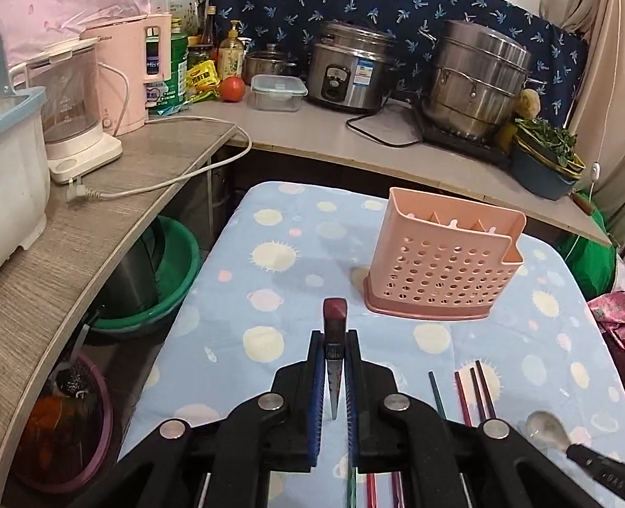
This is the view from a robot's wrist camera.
farther target (pixel (405, 289), pixel (261, 32)): pixel (261, 32)
pixel (452, 249) distance to camera (cm): 32.1
nearer item, pixel (386, 485) vs pixel (564, 216): pixel (386, 485)
pixel (479, 43) observed depth (cm): 60.2
